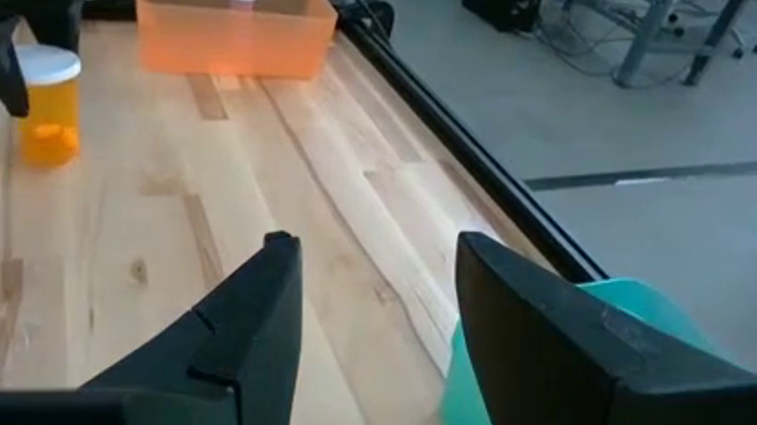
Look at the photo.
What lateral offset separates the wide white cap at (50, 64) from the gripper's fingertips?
19.4 centimetres to the left to line up with the wide white cap at (50, 64).

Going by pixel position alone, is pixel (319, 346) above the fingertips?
Nope.

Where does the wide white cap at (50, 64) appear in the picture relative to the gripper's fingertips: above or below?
The wide white cap at (50, 64) appears above the gripper's fingertips in the picture.

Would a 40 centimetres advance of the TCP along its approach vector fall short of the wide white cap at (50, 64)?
Nope.

